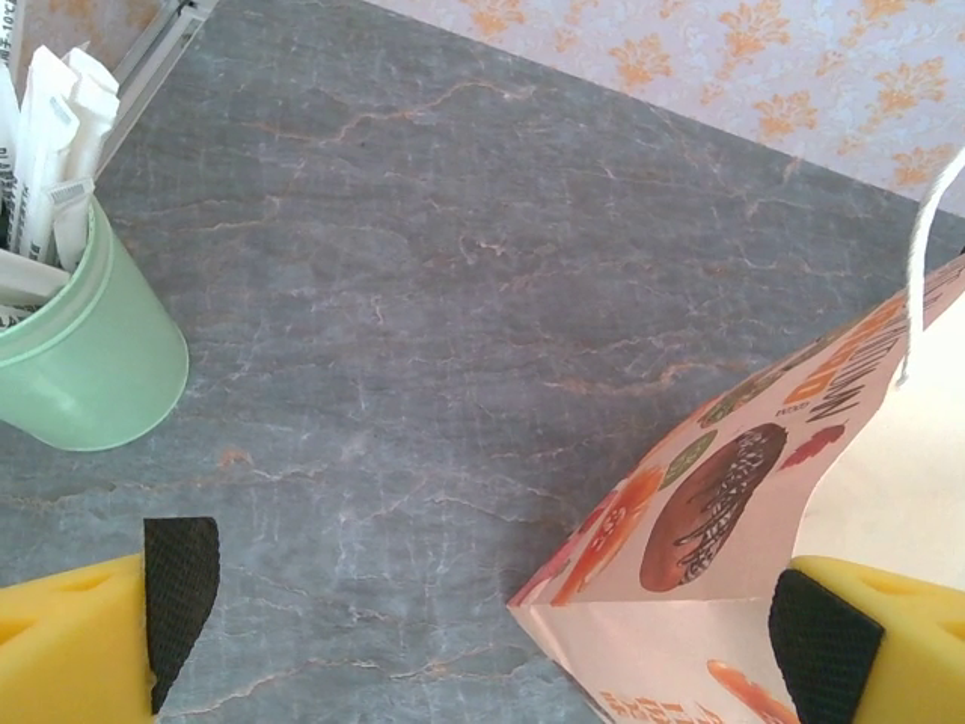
Query: fingers to the mint cup seen at (83, 362) how far
(in m)
Result: Straight-line range from the fingertips to the mint cup seen at (83, 362): 0.263 meters.
